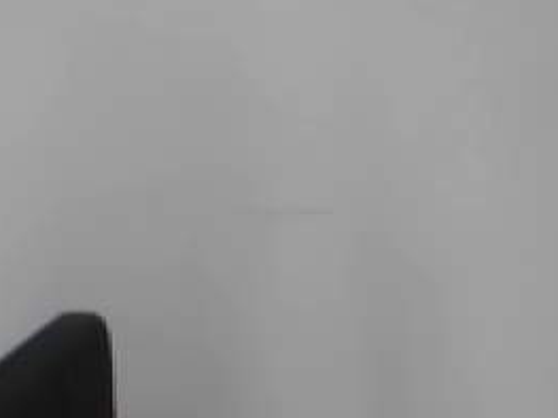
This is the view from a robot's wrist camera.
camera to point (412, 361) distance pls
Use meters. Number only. 0.371
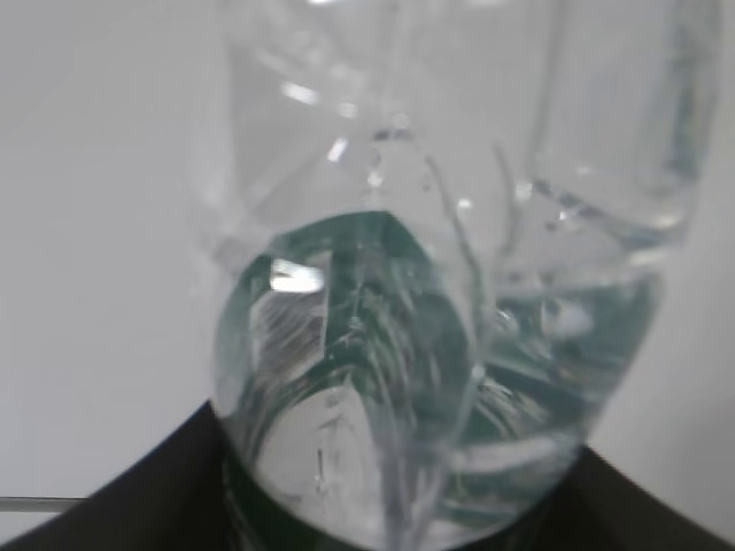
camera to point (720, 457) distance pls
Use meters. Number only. 0.230
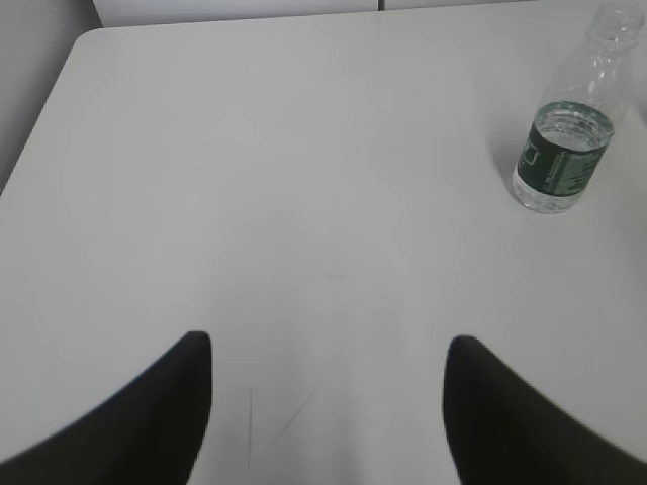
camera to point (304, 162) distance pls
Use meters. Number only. 0.495
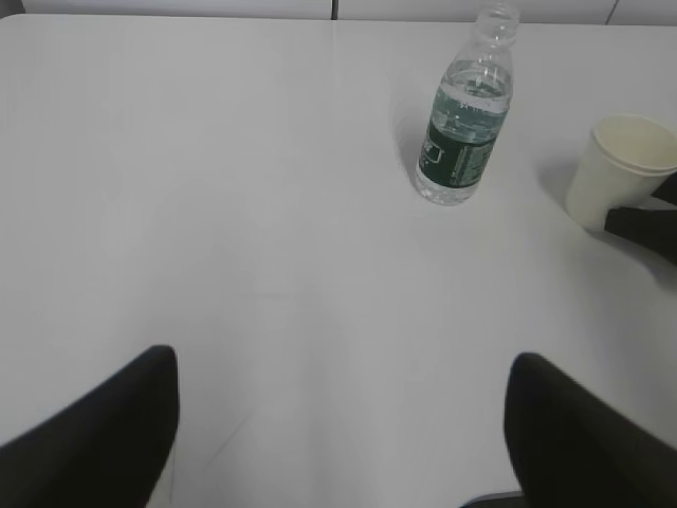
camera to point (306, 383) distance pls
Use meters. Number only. 0.358
